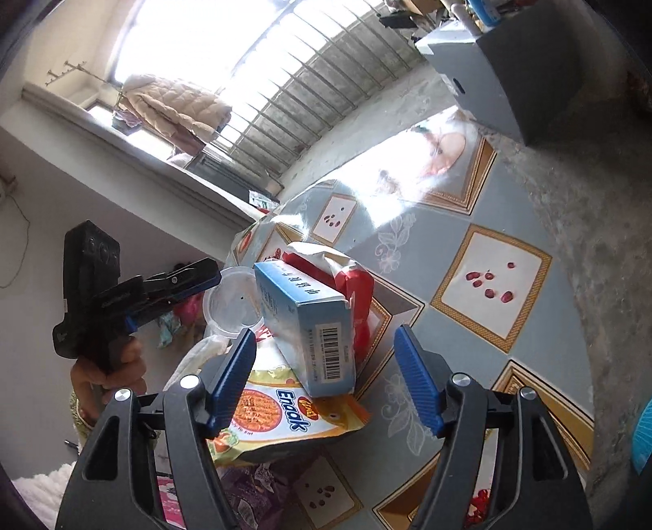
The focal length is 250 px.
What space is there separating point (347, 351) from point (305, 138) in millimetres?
2392

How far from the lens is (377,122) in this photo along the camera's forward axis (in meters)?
1.412

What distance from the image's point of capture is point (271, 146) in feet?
7.340

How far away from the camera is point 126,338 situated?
0.175 m

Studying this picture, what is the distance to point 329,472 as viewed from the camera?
0.495 ft

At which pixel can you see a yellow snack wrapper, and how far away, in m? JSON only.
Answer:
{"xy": [285, 420], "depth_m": 0.128}

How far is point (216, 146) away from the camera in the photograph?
220.7cm

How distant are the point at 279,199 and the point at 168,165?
115.1 centimetres

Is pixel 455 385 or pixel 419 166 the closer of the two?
pixel 455 385

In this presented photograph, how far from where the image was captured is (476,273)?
14.4cm

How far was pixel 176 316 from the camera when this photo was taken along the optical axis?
1222mm

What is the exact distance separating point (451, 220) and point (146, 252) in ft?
4.923

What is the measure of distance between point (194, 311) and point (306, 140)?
181.9 cm

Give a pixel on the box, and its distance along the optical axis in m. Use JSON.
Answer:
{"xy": [310, 326], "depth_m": 0.139}

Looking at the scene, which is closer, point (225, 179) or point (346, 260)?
point (346, 260)

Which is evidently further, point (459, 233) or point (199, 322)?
point (199, 322)

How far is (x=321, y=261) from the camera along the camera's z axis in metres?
0.180

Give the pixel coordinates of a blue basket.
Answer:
[644, 428]

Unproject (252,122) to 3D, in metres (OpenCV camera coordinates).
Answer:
(-0.677, -1.383, 2.003)

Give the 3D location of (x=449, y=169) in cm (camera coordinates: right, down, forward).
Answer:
(11.3, -9.0, 19.4)

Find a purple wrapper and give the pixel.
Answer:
(261,489)
